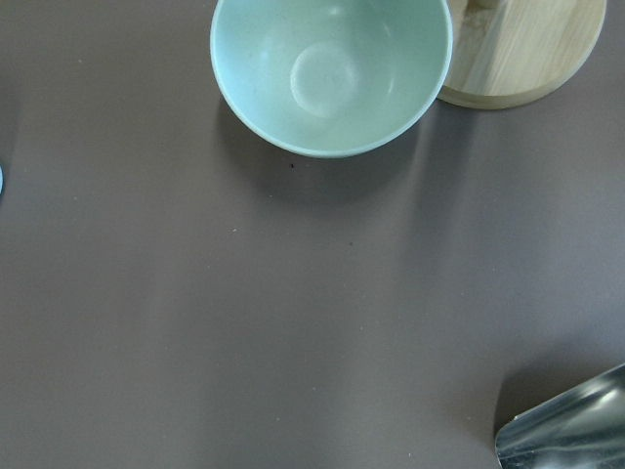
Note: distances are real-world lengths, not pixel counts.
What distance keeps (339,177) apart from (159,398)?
18.8 centimetres

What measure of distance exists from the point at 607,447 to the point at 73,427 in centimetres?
33.5

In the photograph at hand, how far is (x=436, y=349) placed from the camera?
0.29m

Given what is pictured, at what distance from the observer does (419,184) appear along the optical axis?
0.30 meters

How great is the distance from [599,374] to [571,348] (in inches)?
0.88

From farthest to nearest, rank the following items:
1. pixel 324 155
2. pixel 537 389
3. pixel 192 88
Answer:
pixel 192 88
pixel 537 389
pixel 324 155

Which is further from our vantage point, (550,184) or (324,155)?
(550,184)

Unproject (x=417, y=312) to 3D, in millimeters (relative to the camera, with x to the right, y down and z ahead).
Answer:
(67, 51, 292)

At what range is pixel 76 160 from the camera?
314 mm

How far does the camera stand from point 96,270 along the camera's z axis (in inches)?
12.07

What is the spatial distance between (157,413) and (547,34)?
0.35 m

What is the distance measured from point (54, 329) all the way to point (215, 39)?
8.58 inches

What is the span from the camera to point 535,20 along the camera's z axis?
0.957ft

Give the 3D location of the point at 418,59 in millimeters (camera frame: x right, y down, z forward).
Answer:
(62, -103, 268)

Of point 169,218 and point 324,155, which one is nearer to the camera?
point 324,155

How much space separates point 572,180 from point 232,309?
0.24 meters

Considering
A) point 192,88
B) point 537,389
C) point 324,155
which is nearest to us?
point 324,155

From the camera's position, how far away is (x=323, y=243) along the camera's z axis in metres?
0.30

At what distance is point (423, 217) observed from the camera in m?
0.30

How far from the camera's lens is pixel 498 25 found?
0.960 feet

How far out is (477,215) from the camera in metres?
0.29

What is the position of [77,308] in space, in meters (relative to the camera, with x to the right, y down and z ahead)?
(-0.160, 0.051, 0.305)
